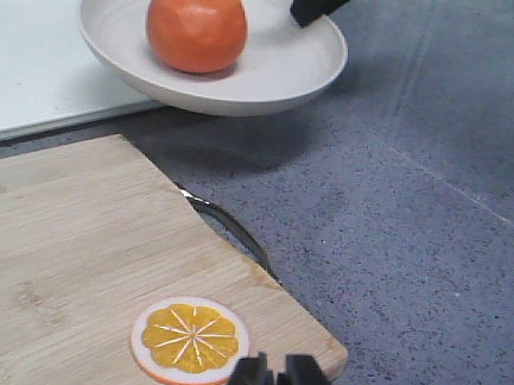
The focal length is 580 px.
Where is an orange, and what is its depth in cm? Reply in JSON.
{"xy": [198, 36], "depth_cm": 40.9}
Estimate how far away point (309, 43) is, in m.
0.477
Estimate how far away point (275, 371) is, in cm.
29.2
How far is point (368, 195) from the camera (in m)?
0.450
